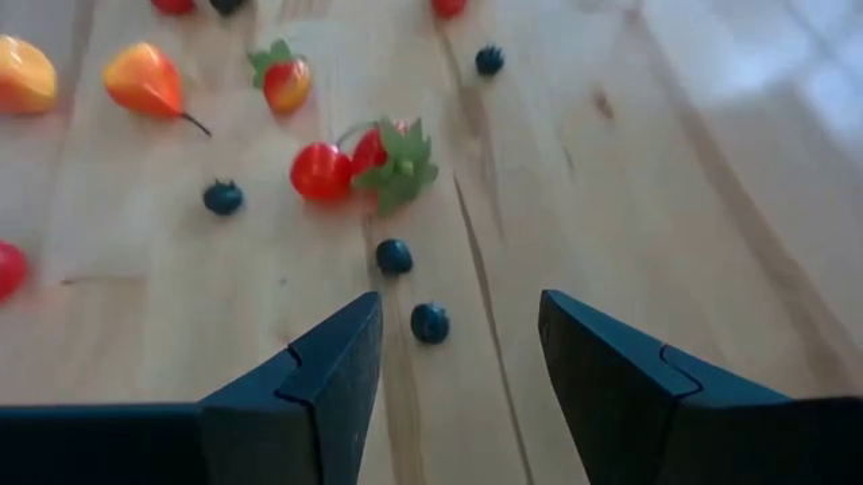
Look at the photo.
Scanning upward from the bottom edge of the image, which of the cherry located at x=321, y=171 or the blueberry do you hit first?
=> the blueberry
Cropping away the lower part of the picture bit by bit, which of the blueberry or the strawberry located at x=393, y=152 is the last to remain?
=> the strawberry
